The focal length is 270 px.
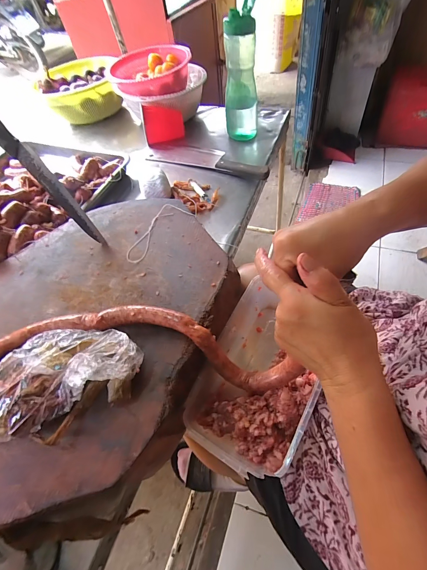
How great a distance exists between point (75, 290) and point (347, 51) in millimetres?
1864

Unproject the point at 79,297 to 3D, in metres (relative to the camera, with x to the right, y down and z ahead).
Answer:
(-0.190, 0.019, 0.421)

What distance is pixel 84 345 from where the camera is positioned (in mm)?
327

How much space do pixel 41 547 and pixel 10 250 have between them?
436 mm

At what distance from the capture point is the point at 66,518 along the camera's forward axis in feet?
1.092

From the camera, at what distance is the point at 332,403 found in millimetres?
229

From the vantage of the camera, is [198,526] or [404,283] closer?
[198,526]

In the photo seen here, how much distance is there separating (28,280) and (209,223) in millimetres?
344

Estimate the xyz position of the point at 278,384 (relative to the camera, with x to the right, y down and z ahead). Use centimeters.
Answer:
(8.7, 12.8, 33.9)

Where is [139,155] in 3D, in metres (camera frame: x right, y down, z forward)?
(-0.197, -0.360, 0.793)

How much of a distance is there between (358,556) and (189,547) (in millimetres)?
816

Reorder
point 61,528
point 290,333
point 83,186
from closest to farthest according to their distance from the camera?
1. point 290,333
2. point 61,528
3. point 83,186

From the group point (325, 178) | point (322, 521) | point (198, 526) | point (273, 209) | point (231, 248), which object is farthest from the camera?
point (273, 209)

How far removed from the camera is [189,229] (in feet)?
1.534

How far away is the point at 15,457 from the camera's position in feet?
0.985

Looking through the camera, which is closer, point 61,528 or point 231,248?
point 61,528

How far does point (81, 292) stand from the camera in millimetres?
426

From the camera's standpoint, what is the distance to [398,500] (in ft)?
0.618

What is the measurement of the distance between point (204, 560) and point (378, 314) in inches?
34.85

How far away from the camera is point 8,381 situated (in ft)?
1.033

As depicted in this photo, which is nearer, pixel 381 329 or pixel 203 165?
pixel 381 329

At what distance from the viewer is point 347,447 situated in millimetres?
218

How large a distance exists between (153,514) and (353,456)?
978 millimetres
